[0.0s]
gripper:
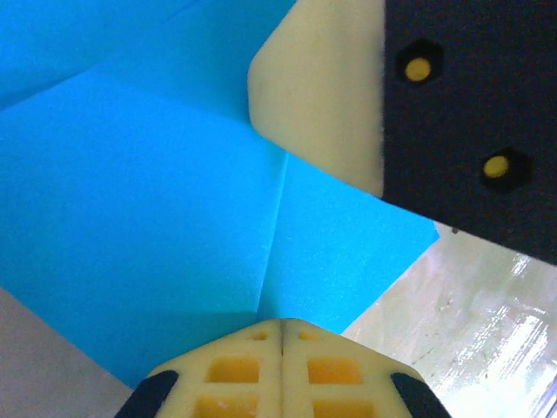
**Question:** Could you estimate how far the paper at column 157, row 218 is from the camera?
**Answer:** approximately 2.8 inches

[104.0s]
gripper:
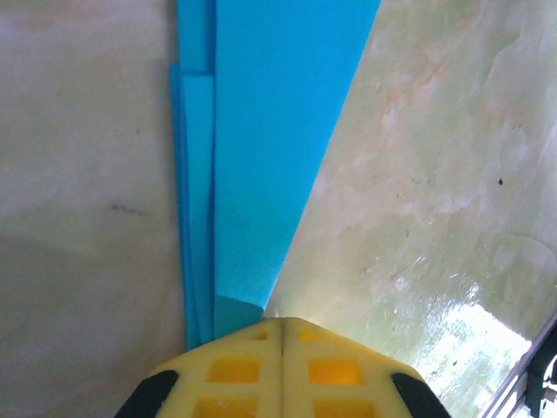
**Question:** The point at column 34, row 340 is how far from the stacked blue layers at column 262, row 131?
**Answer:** approximately 2.3 inches

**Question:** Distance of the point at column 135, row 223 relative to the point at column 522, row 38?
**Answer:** approximately 6.1 inches

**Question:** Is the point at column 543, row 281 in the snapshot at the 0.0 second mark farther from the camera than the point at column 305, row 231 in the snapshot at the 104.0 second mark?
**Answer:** yes

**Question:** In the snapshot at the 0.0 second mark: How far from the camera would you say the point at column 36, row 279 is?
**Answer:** approximately 2.5 inches

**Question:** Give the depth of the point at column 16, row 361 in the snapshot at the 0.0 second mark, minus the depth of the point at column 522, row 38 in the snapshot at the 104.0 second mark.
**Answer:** -2.6 inches

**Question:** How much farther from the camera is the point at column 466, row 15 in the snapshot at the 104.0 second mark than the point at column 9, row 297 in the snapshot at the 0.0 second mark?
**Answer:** 1.8 inches

